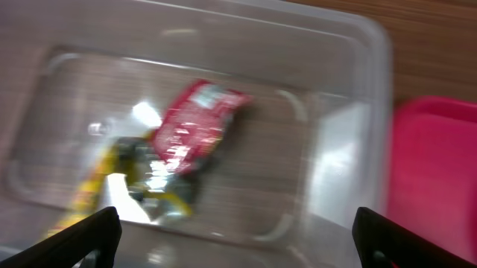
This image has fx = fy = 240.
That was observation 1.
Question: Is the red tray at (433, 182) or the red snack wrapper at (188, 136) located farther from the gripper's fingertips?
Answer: The red tray

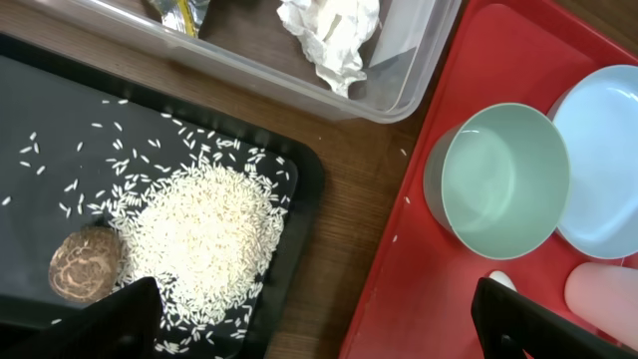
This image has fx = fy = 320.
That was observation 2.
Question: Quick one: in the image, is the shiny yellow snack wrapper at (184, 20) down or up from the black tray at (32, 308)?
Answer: Up

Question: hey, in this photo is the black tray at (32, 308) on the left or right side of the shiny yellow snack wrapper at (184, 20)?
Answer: Left

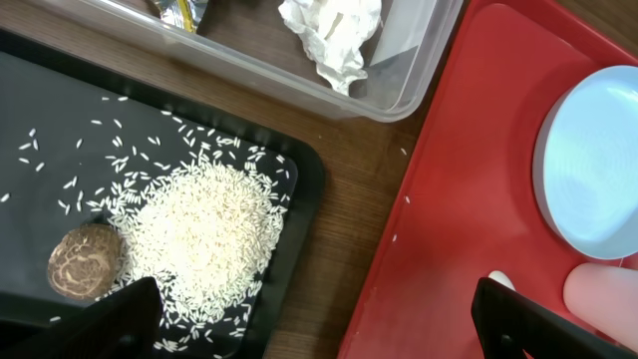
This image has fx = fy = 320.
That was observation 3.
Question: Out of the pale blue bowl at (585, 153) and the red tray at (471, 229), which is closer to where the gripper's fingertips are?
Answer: The red tray

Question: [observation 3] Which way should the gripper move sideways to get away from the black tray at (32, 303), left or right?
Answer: Right

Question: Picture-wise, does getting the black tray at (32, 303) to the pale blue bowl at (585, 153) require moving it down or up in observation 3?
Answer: Up

